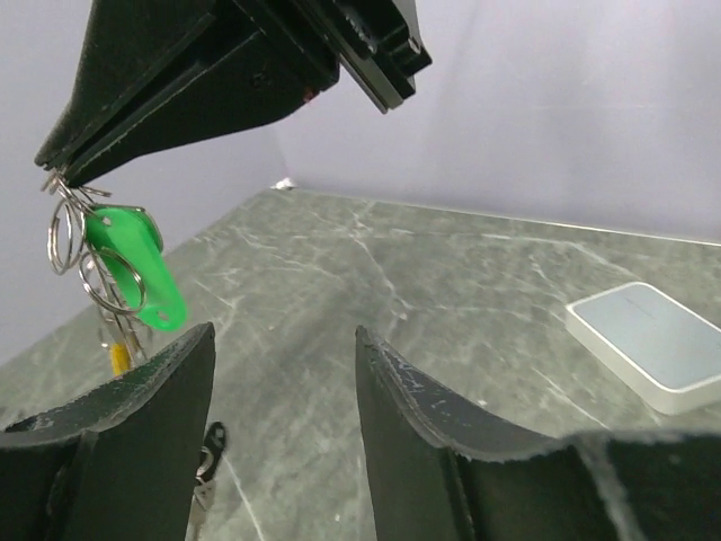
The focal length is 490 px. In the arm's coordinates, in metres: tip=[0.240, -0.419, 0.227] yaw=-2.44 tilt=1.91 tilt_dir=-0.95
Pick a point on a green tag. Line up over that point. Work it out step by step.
Green tag: at (122, 230)
Going straight down, the gripper lands at: (285, 330)
Error right in the image ≈ -0.042 m
Error up in the image ≈ 0.013 m
Image right, in the arm's axes = (cos(yaw), sin(yaw)) = (cos(-2.44), sin(-2.44)) = (-0.764, -0.645)
Image up, in the arm's axes = (-sin(yaw), cos(yaw)) = (0.645, -0.764)
Move = error right * image right + error up * image up = -0.042 * (-0.764, -0.645) + 0.013 * (0.645, -0.764) = (0.040, 0.017) m
New position = tip + move = (0.240, -0.419) + (0.040, 0.017) = (0.280, -0.402) m
Distance to move = sqrt(0.040^2 + 0.017^2) = 0.043 m
Lined up already (within 0.02 m)? 0.043 >= 0.02, so no
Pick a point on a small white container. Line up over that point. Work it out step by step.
Small white container: at (673, 355)
Going straight down, the gripper lands at: (285, 330)
Error right in the image ≈ 0.218 m
Error up in the image ≈ 0.136 m (measured in the arm's xy plane; from this camera angle, the point appears below the landing spot)
Image right, in the arm's axes = (cos(yaw), sin(yaw)) = (cos(-2.44), sin(-2.44)) = (-0.764, -0.645)
Image up, in the arm's axes = (-sin(yaw), cos(yaw)) = (0.645, -0.764)
Move = error right * image right + error up * image up = 0.218 * (-0.764, -0.645) + 0.136 * (0.645, -0.764) = (-0.079, -0.245) m
New position = tip + move = (0.240, -0.419) + (-0.079, -0.245) = (0.161, -0.664) m
Distance to move = sqrt((-0.079)^2 + (-0.245)^2) = 0.257 m
Lined up already (within 0.02 m)? 0.257 >= 0.02, so no
